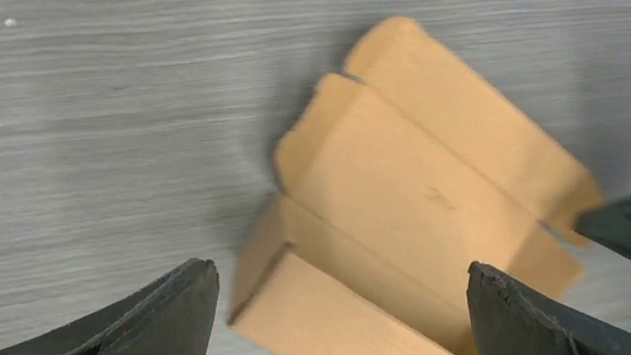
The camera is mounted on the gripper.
- What distance along the pointing axis separates the jaws from the cardboard located at 397,59? Don't use digits.
- nineteen centimetres
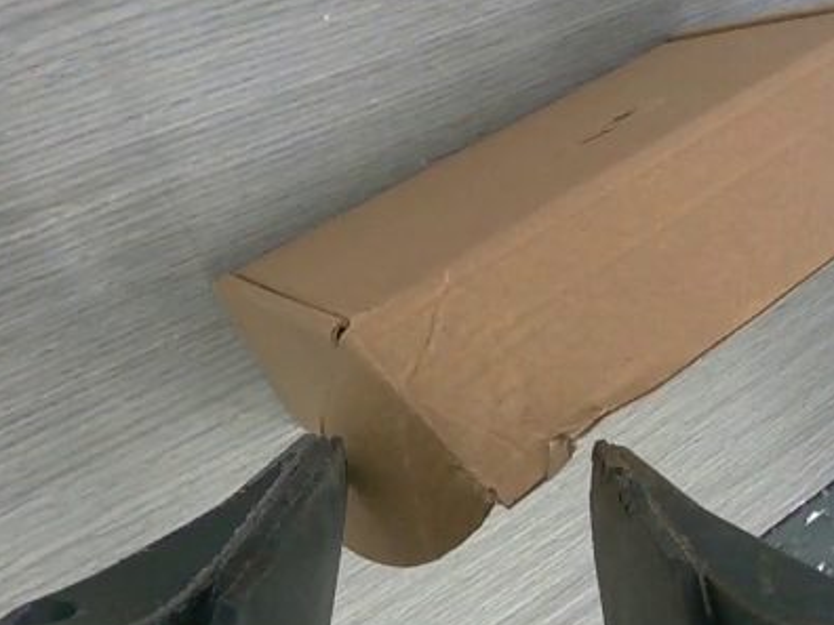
- What distance along the pointing axis separates the jaws from the cardboard located at 455,327? Don't use digits.
- two centimetres
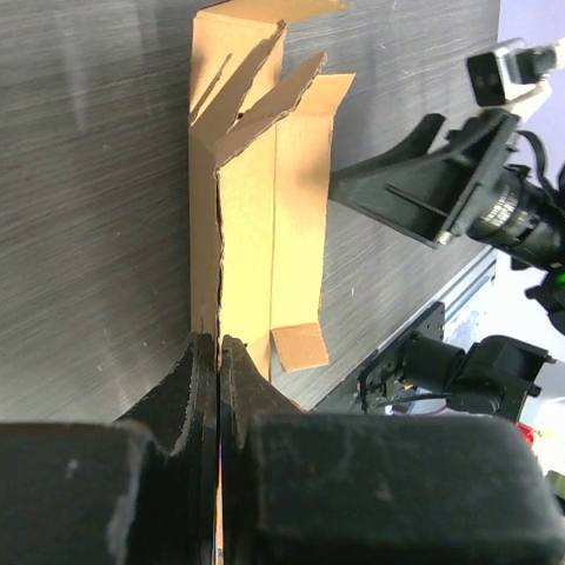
- What distance along the pointing axis separates the jaws from the cardboard located at 273,175? Don't use digits.
- twenty centimetres
